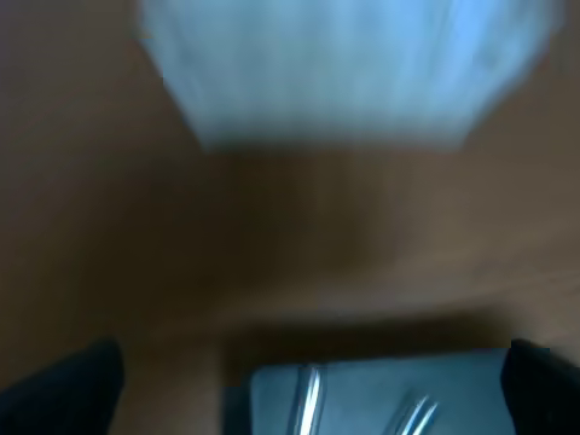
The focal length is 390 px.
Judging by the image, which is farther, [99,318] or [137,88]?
[137,88]

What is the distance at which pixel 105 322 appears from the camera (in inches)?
9.71

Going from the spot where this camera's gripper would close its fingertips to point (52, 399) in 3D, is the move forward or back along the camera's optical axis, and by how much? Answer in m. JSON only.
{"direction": "back", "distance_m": 0.019}

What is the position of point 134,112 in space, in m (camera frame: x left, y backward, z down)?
(0.106, -0.274, -0.072)

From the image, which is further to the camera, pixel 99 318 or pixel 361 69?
pixel 361 69

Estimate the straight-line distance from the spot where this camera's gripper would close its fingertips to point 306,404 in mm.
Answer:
157

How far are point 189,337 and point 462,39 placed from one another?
0.281 meters

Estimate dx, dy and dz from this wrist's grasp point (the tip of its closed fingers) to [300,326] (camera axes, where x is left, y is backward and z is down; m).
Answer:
(-0.002, -0.146, 0.032)

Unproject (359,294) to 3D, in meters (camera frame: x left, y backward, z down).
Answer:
(-0.044, -0.244, 0.048)

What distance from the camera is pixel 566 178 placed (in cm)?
26.0

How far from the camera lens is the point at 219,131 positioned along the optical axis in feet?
0.886

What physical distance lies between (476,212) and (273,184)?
13.7 centimetres

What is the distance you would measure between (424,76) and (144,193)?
0.211 m

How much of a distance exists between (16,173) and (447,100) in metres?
0.298

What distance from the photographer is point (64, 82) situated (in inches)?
10.98

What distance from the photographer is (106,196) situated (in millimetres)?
263

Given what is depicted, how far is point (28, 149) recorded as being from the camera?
0.887ft

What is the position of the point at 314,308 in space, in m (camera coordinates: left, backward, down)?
(-0.016, -0.243, 0.057)

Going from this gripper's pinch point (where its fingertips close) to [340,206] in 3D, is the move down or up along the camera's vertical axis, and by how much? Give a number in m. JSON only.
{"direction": "up", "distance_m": 0.044}

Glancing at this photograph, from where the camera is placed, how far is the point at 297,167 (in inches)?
10.40

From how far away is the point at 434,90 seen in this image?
0.895ft

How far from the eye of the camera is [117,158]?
26.8 cm

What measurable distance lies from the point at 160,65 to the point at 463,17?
224mm

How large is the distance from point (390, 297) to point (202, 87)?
0.191 meters
